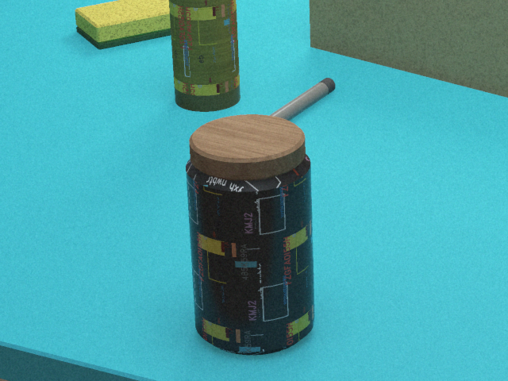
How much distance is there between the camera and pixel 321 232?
4.069 ft

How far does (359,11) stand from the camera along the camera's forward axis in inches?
60.38

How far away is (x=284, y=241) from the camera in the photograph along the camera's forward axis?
1053 mm

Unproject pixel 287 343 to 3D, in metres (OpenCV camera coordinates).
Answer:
(0.022, 0.098, 1.084)

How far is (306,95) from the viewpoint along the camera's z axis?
56.98 inches

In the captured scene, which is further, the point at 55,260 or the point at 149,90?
the point at 149,90

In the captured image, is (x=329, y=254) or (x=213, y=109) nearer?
(x=329, y=254)

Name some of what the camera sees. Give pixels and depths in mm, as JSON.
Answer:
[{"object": "marker", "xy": [305, 99], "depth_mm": 1443}, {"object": "sponge", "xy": [123, 22], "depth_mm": 1603}]

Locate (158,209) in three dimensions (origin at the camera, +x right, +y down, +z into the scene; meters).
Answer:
(-0.073, 0.015, 1.285)

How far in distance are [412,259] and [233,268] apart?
18.8cm

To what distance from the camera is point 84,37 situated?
163.0 centimetres

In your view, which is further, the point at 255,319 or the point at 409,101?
the point at 409,101

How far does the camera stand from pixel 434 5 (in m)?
1.48

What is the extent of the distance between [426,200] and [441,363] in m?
0.24

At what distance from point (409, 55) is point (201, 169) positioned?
512 millimetres

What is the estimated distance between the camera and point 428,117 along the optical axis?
1.43 m

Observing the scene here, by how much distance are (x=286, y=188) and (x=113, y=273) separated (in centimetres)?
20.6

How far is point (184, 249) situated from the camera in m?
1.22
